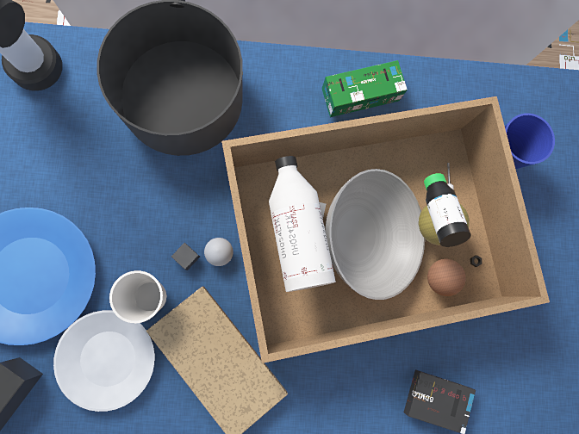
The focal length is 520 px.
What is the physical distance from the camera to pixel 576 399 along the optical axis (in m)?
0.813

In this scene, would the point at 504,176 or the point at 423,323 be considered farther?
the point at 504,176

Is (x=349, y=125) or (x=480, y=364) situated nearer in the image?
(x=349, y=125)

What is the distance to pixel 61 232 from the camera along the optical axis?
789 millimetres

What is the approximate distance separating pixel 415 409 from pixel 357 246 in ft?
0.834

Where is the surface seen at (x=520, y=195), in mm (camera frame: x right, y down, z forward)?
(326, -31, 731)

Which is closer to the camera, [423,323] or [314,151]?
[423,323]

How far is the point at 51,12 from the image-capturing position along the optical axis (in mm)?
1775

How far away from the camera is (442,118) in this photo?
0.777 m

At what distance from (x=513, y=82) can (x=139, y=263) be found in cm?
68.8

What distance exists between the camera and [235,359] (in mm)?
763

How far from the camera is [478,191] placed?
841mm

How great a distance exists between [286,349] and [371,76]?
437 mm

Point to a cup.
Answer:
(137, 296)

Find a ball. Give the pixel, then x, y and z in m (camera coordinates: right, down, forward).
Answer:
(218, 251), at (-0.104, 0.051, 0.769)

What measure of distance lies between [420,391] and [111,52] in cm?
67.2

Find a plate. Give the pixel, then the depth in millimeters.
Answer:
[103,362], 773 millimeters

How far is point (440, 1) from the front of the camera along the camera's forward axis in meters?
1.079

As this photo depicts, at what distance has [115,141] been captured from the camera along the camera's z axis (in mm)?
828

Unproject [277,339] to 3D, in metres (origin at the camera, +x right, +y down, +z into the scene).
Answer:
(-0.017, 0.186, 0.795)
